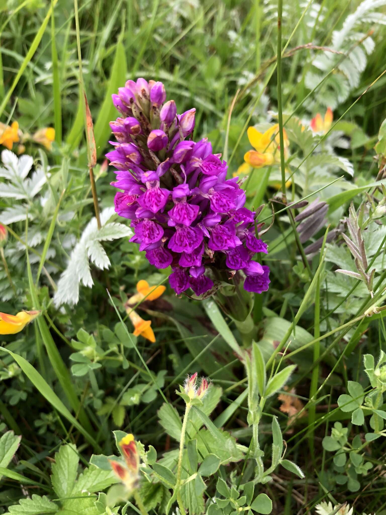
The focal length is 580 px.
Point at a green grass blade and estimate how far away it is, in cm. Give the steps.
Pixel: (57, 358)
Endpoints: (26, 253), (88, 431)
Size in pixels = √((88 - 26)² + (431 - 253)²) = 188 px
True size ≈ 6.2 cm
Depth = focal length × true size / size in pixels = 580 × 6.2 / 188 = 19.1 cm
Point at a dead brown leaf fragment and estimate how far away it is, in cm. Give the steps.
Pixel: (291, 404)
Endpoints: (284, 387), (299, 416)
Size in pixels = √((299 - 284)² + (416 - 387)²) = 33 px
True size ≈ 1.1 cm
Depth = focal length × true size / size in pixels = 580 × 1.1 / 33 = 19.3 cm
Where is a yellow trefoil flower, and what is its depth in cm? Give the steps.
Pixel: (138, 298)
Endpoints: (140, 335), (146, 281)
Size in pixels = √((146 - 140)² + (335 - 281)²) = 54 px
True size ≈ 2.0 cm
Depth = focal length × true size / size in pixels = 580 × 2.0 / 54 = 21.5 cm
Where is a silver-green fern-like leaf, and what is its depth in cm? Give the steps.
Pixel: (87, 255)
Endpoints: (57, 305), (113, 208)
Size in pixels = √((113 - 57)² + (305 - 208)²) = 112 px
True size ≈ 4.0 cm
Depth = focal length × true size / size in pixels = 580 × 4.0 / 112 = 20.7 cm
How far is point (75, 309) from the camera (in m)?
0.22
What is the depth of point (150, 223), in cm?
16.6
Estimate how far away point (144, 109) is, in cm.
16.1
